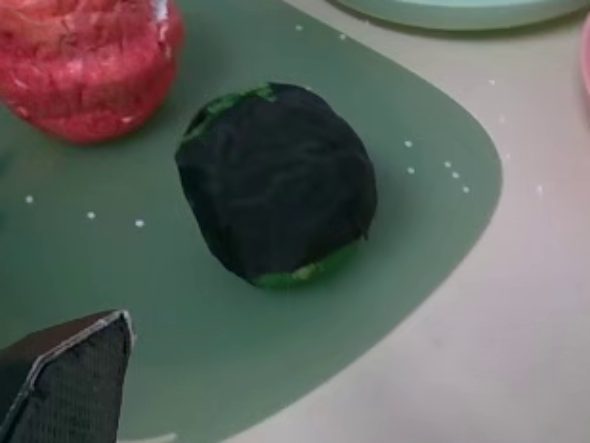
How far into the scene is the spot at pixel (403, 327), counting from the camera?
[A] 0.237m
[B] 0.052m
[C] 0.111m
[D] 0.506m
A

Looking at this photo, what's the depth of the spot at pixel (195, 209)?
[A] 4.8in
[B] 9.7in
B

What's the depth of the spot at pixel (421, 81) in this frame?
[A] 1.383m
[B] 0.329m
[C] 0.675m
B

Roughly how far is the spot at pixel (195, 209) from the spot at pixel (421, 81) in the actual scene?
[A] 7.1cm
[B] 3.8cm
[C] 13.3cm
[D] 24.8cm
C

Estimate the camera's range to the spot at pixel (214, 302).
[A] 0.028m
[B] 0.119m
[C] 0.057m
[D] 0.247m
D

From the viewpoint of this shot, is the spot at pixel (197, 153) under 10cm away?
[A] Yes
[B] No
B

